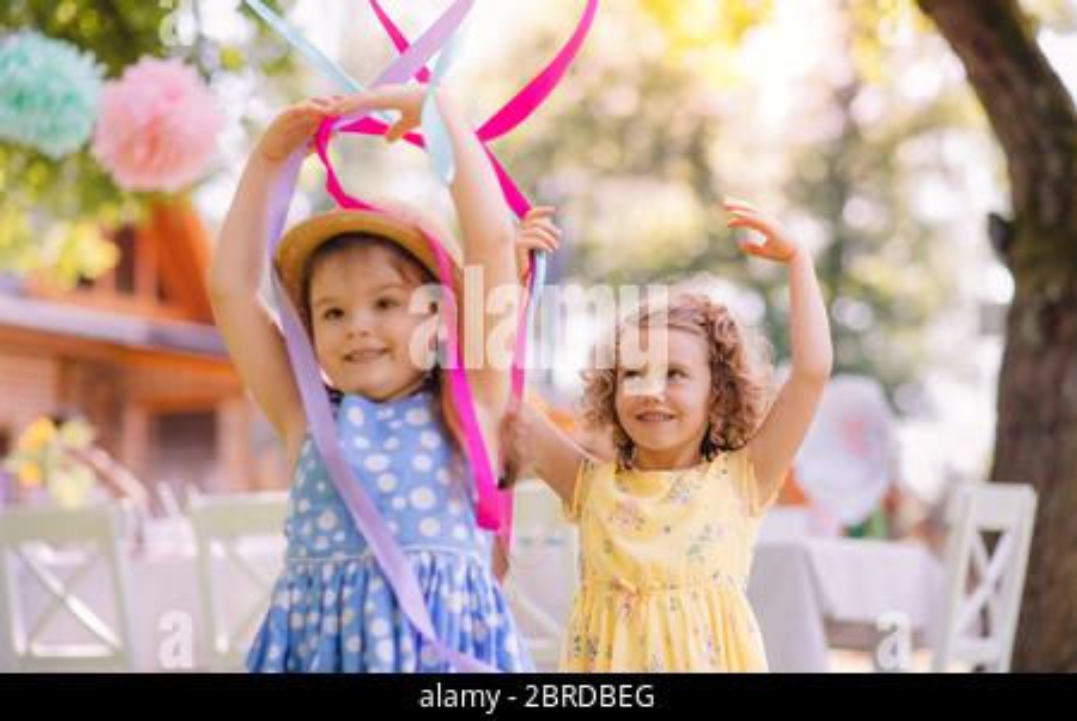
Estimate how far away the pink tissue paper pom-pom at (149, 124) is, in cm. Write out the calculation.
Opposite edges: (155, 58), (155, 191)
Physical size ≈ 30.2 cm
Size in pixels = 191 - 58 = 133 px
Focal length ≈ 1790 px
Depth = focal length * physical size / size in pixels = 1790 * 30.2 / 133 = 406.5 cm
